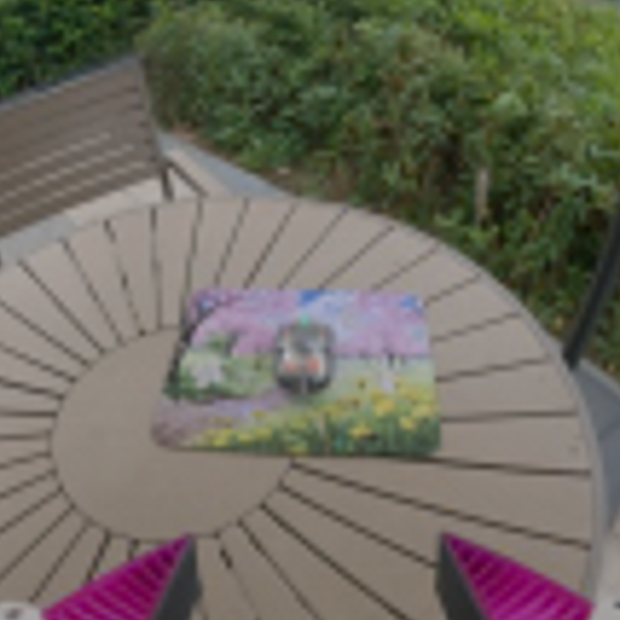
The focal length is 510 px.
- true distance the surface at 391,605 to the surface at 356,199: 7 feet
- straight-line distance the surface at 605,402 to the surface at 373,194: 4 feet
- nearer of the surface at 373,194 and the surface at 338,495: the surface at 338,495
